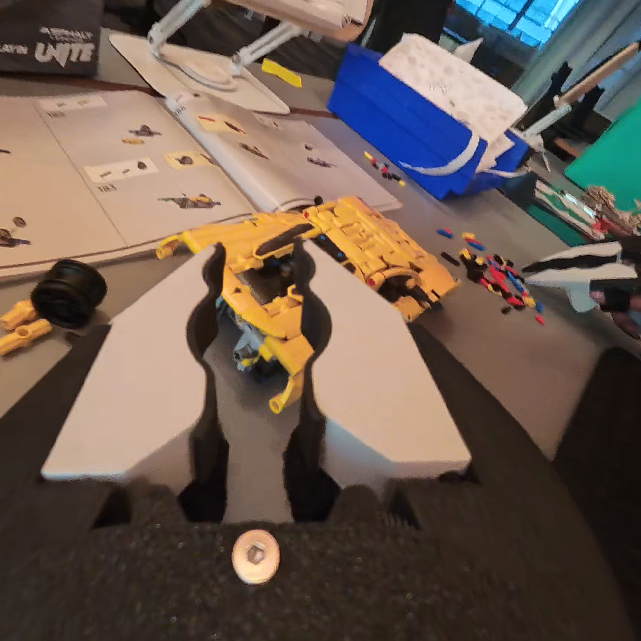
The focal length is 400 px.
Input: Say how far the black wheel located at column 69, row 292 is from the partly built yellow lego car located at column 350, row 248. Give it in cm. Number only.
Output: 16.4
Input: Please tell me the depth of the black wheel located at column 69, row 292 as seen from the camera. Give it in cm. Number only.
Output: 17.6
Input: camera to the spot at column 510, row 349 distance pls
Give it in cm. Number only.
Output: 41.7
